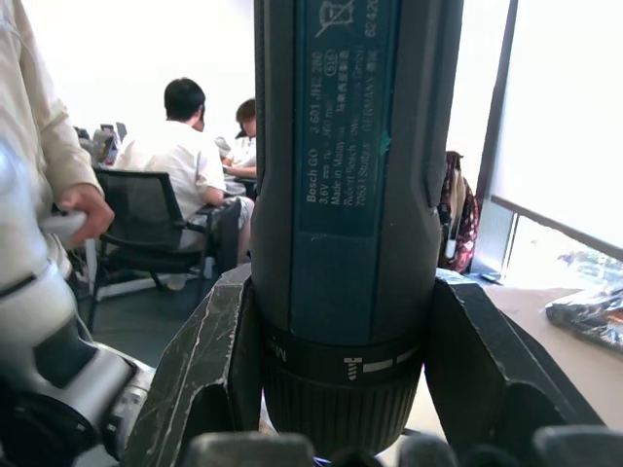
Which one is more distant from the lens: the point at (559,229) or the point at (406,287)? Answer in JSON.
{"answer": "point at (559,229)"}
What is the depth value of the point at (499,164)? Measure in cm. No need to be exact. Answer in JSON.
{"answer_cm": 138}
Tell me whether the point at (607,307) is closer to the camera than the point at (257,207). Answer in JSON.
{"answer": false}
How far away from the viewer does the point at (442,112) sit? Measure in cm. No need to be exact. Answer in JSON.
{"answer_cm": 6}
